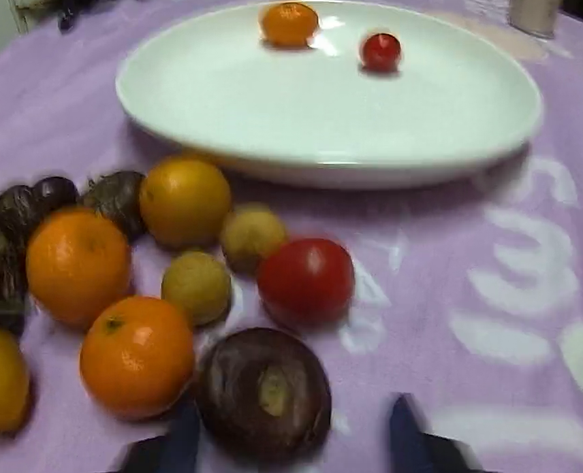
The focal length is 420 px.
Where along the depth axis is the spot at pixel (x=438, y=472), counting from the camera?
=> 7.4 centimetres
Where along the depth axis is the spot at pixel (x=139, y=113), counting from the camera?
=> 18.8 centimetres
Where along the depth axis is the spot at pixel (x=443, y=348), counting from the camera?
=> 13.4 centimetres
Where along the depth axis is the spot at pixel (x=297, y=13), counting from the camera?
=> 28.7 centimetres
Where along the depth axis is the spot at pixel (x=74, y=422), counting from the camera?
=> 11.7 centimetres
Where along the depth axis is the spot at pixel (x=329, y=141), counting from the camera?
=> 21.3 centimetres
